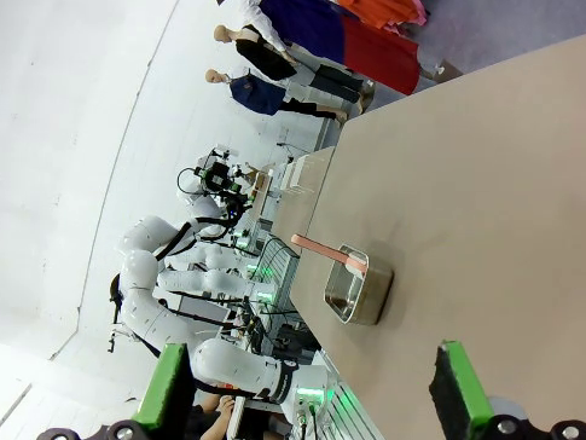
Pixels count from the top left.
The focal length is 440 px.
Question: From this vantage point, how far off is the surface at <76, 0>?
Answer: 4.19m.

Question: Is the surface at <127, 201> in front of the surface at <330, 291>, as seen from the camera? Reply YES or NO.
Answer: NO.

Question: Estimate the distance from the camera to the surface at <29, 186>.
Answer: 4.36m.

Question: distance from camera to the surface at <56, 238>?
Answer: 4.50m.

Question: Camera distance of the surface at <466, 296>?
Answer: 0.52m.

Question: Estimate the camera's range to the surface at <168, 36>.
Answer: 4.49m.

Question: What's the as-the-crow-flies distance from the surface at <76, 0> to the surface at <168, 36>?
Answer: 1.25m.

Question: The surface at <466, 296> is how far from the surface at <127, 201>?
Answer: 4.64m.

